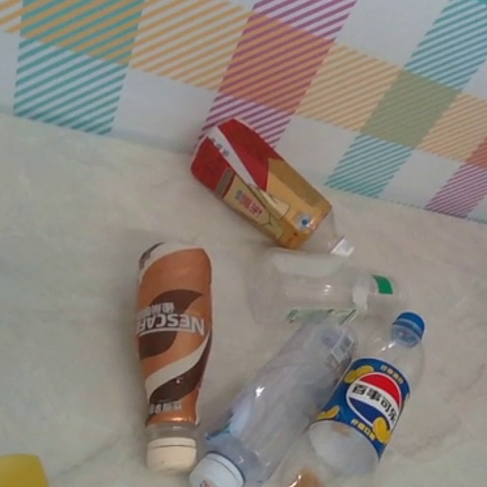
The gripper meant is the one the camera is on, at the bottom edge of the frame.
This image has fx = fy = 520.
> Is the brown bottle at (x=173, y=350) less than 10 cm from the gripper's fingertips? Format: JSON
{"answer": false}
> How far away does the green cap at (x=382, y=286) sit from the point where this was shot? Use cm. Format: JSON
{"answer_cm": 50.4}
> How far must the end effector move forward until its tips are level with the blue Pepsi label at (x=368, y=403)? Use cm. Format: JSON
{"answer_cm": 24.7}
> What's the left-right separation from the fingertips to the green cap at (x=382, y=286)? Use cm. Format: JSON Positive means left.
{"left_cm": -8.1}
